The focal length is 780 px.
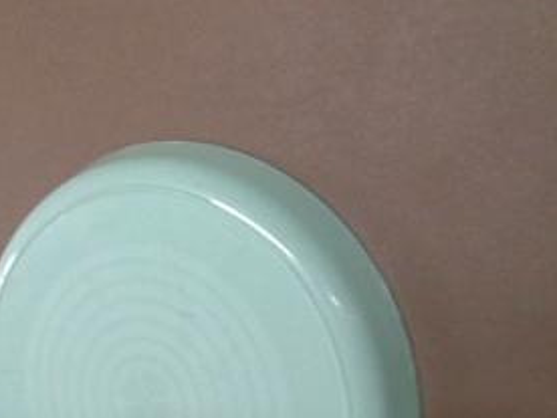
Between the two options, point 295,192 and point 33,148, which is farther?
point 33,148

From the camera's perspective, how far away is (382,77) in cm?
24.5

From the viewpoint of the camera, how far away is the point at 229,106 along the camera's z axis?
26.7cm

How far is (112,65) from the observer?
0.29m

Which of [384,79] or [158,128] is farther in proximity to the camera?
[158,128]

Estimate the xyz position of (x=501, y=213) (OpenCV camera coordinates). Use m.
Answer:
(0.064, 0.001, 0.233)

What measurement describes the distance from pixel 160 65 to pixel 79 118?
0.04 m

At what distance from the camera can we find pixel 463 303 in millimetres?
239

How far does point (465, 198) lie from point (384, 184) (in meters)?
0.03

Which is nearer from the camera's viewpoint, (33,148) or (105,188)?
(105,188)

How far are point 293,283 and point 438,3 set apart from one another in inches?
3.68

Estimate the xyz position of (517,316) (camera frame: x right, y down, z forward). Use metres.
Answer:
(0.068, 0.031, 0.233)

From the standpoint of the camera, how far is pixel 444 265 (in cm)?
24.1

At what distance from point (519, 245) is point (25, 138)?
191mm

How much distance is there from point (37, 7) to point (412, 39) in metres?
0.15

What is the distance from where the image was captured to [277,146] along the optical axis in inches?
10.30

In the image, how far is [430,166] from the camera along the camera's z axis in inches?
9.46

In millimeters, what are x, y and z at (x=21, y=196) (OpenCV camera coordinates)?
(-105, -5, 311)

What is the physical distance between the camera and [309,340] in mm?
239

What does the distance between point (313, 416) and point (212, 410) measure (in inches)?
1.47

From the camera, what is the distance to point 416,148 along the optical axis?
0.793 ft

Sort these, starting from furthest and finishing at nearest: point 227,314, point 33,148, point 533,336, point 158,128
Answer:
point 33,148, point 158,128, point 227,314, point 533,336

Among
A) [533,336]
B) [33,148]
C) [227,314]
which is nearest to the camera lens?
[533,336]
